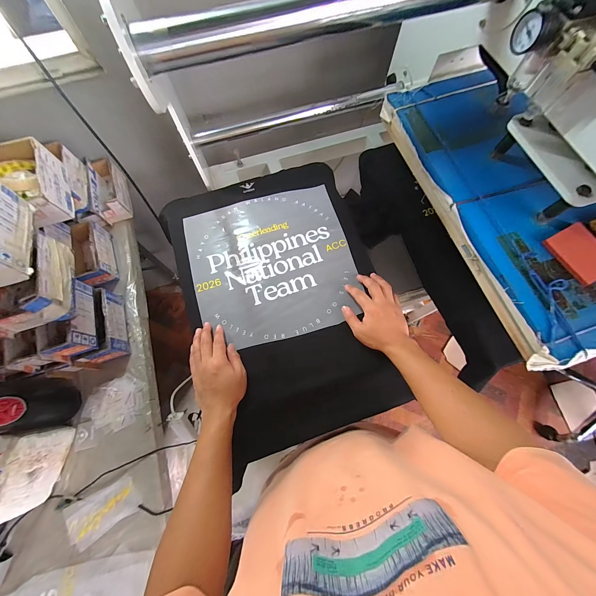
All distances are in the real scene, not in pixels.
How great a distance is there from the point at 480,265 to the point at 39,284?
2.509 feet

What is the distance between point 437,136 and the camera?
50.2cm

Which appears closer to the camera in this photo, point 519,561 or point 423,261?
point 519,561

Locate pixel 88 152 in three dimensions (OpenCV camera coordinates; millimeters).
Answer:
(-607, -421, 727)

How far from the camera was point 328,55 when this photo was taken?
2.405 feet

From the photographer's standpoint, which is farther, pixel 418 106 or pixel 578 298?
pixel 418 106

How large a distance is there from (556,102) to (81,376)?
1.053 m

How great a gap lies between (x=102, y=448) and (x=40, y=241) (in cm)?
45.8

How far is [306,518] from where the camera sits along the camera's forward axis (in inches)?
9.91

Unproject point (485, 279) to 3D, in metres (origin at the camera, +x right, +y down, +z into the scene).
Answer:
(0.327, -0.032, 0.438)

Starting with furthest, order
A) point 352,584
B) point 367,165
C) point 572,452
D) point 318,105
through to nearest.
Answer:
point 572,452
point 367,165
point 318,105
point 352,584

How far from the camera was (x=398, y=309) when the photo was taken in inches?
19.02

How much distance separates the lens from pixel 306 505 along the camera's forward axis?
0.274 metres

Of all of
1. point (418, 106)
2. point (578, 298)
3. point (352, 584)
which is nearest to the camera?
point (352, 584)

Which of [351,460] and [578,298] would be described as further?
[578,298]

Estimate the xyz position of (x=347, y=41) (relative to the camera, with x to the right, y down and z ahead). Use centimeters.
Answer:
(14.0, -72.0, 70.5)

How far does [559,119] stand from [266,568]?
664 millimetres

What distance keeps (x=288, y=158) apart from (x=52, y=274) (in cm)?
69.2

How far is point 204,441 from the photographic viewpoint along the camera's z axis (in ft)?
1.266

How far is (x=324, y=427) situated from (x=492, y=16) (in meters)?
0.751

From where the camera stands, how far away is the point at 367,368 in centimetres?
48.4

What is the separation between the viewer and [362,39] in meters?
0.696

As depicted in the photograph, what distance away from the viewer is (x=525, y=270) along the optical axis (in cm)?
40.9
